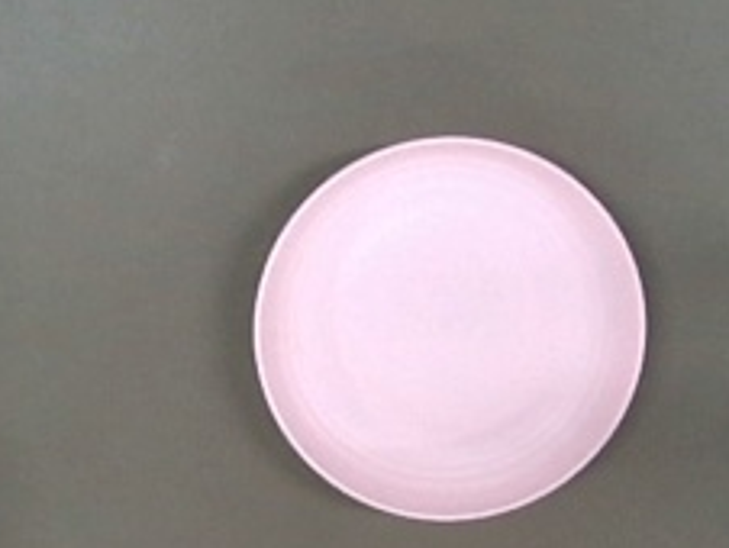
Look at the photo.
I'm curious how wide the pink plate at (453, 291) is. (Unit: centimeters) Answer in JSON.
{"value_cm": 20.2}
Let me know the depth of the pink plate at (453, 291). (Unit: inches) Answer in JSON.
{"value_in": 26.2}
